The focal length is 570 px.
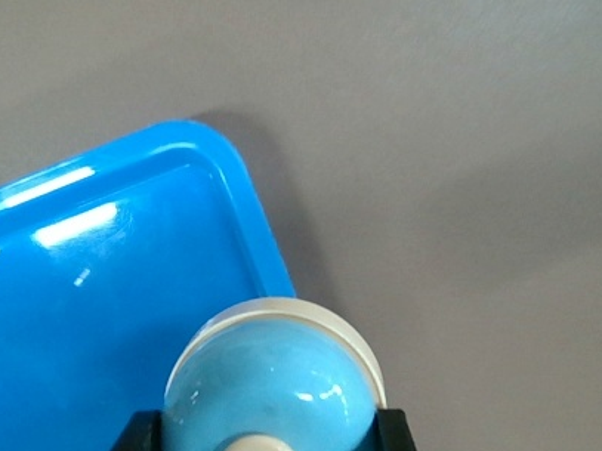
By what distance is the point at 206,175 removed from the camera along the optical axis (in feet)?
1.051

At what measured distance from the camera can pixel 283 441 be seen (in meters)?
0.128

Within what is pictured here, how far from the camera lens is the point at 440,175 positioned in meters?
0.316

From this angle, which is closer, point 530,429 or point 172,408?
point 172,408

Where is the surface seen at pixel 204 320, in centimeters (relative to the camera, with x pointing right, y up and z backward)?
(-5.6, -5.5, -33.6)

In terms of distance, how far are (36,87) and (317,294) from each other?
0.198 metres

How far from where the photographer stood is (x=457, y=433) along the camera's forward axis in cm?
34.1

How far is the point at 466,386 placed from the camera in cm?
33.6

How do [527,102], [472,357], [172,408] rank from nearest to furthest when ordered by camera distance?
1. [172,408]
2. [527,102]
3. [472,357]

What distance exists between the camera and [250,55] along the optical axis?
31.2 cm

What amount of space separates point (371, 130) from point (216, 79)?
9.0cm

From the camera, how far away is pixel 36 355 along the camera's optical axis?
34.7 cm

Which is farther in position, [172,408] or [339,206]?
[339,206]

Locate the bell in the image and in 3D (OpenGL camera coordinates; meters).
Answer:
(264,439), at (-0.008, -0.048, -0.127)

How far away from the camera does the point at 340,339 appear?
148mm

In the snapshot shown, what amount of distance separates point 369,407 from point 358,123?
0.202m

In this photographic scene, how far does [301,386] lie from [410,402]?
228 mm

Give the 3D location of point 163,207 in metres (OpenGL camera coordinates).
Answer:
(-0.078, 0.010, -0.326)
